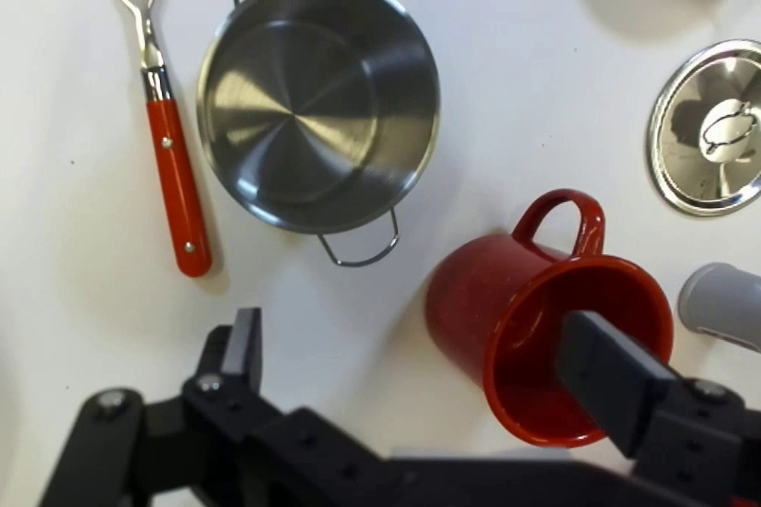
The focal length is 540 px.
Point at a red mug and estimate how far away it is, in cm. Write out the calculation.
Position in the image: (469, 304)
Edges: (476, 382), (636, 265)
Apparent size = sqrt((636 - 476)^2 + (382 - 265)^2) = 198 px
Actual size ≈ 8.4 cm
Depth = focal length * actual size / apparent size = 540 * 8.4 / 198 = 22.9 cm
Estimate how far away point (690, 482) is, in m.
0.083
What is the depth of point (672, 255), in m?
0.331
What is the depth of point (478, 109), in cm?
28.6
